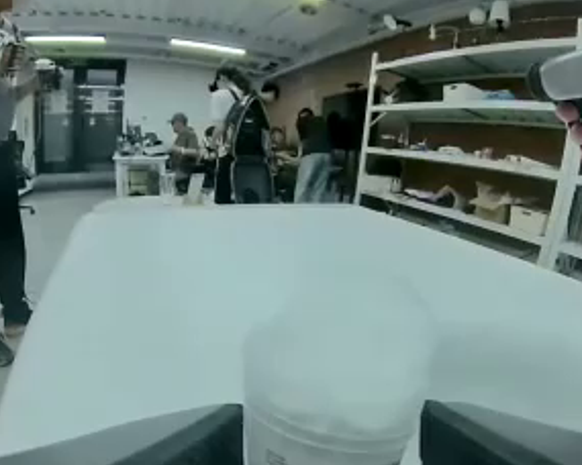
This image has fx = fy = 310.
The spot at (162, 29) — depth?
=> About 469.1 cm.
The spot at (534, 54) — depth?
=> About 171.2 cm.
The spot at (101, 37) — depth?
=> About 419.1 cm.
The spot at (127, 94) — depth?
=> About 584.6 cm.
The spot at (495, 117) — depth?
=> About 225.8 cm.
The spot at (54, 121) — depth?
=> About 559.6 cm.
